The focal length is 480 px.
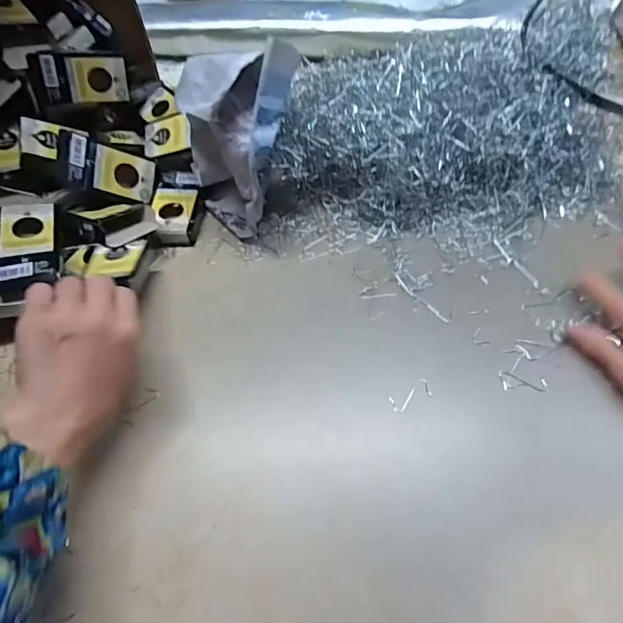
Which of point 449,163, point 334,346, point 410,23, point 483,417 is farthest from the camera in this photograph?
point 410,23

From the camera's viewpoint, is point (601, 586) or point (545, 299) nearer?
point (601, 586)

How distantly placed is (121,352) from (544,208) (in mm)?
417

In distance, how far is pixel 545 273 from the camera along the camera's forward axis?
1.424 feet

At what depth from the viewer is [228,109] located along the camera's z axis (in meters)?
0.429

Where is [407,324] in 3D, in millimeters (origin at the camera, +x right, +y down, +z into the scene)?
(85, 12, 421)

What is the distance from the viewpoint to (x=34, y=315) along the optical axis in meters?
0.331

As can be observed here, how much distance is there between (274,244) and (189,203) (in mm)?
106

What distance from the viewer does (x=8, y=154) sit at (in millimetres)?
497

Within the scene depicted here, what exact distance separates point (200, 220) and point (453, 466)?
13.65 inches

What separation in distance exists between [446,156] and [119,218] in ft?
1.081

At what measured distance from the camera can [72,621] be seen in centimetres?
31.6

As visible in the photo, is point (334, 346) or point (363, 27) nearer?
point (334, 346)

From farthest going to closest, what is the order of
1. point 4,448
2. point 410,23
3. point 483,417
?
point 410,23
point 483,417
point 4,448

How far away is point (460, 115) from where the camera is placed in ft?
1.473

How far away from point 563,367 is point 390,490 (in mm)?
172

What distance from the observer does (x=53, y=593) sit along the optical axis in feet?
1.065

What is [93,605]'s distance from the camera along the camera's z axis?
1.051 feet

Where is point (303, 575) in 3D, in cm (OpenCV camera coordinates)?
(-0.6, 17.6, 31.7)

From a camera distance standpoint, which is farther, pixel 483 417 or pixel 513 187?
pixel 513 187

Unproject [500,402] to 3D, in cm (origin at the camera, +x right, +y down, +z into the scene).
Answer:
(14.8, 7.2, 37.2)

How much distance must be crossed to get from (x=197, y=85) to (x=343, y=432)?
1.080 ft

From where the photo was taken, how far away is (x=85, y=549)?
0.340 meters
